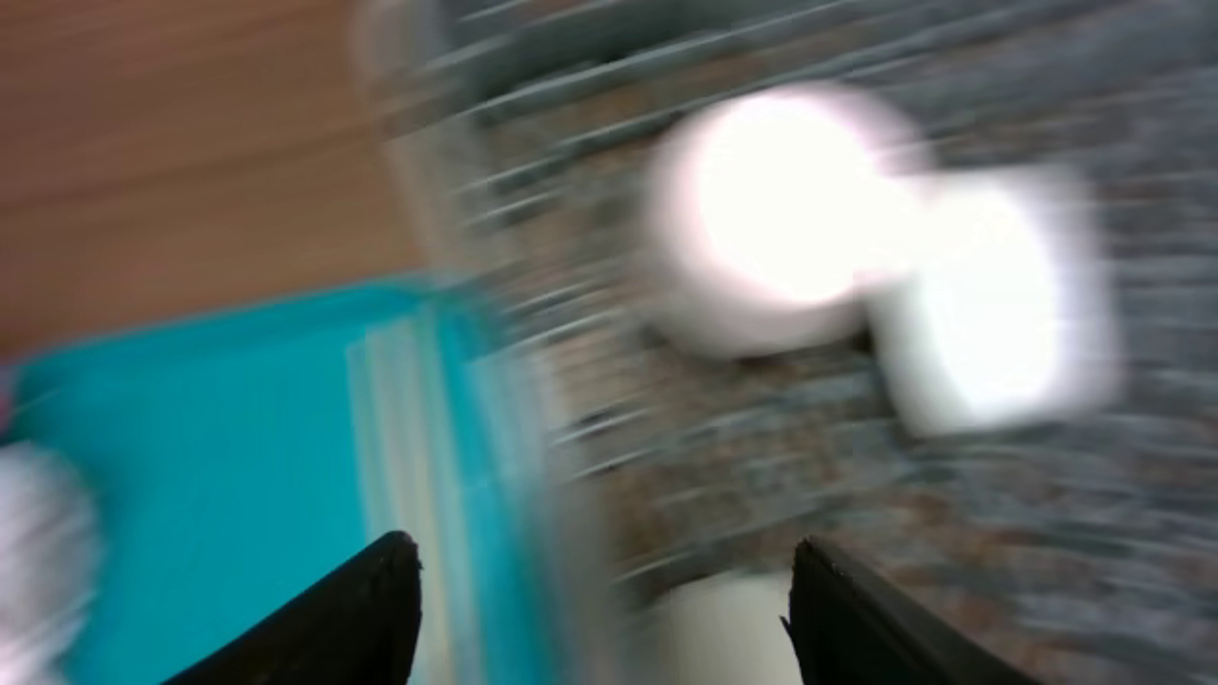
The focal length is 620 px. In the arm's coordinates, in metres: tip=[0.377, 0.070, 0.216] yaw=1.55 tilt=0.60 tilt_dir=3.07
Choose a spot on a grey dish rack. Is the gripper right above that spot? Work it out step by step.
Grey dish rack: at (1038, 529)
Going straight down, the gripper lands at: (591, 484)
Error right in the picture ~ 0.212 m
Error up in the picture ~ -0.020 m
Picture right, in the arm's axes = (cos(yaw), sin(yaw)) = (cos(1.55), sin(1.55)) = (0.021, 1.000)
Picture up, in the arm's axes = (-sin(yaw), cos(yaw)) = (-1.000, 0.021)
Move = error right * picture right + error up * picture up = 0.212 * (0.021, 1.000) + (-0.020) * (-1.000, 0.021) = (0.024, 0.212) m
New position = tip + move = (0.377, 0.070) + (0.024, 0.212) = (0.401, 0.282) m
Length of the move = sqrt(0.024**2 + 0.212**2) = 0.213 m
Lined up (within 0.02 m)? 0.213 >= 0.02, so no
